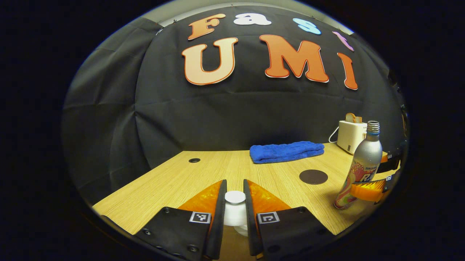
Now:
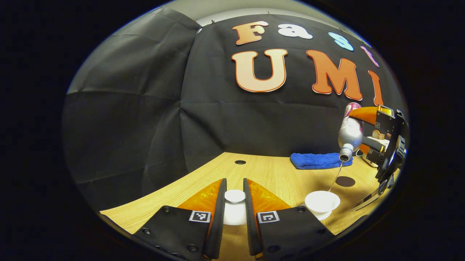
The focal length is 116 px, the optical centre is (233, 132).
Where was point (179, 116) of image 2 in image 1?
[135, 119]
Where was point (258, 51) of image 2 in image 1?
[208, 43]
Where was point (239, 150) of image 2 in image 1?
[198, 147]
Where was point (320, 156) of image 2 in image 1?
[284, 146]
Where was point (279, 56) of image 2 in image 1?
[228, 45]
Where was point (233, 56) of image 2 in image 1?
[183, 52]
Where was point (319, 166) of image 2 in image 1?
[281, 158]
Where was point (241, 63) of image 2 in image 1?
[189, 57]
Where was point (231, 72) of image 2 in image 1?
[181, 68]
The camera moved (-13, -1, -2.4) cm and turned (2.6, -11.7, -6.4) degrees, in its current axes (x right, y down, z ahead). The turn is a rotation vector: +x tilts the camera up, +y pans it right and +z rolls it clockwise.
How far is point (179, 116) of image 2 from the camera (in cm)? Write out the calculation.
Match in image 1: (135, 119)
Lens distortion: too large to triangulate
Estimated depth ≈ 63.4 cm
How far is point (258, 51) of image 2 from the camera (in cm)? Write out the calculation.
Match in image 1: (208, 43)
Lens distortion: too large to triangulate
Estimated depth ≈ 51.7 cm
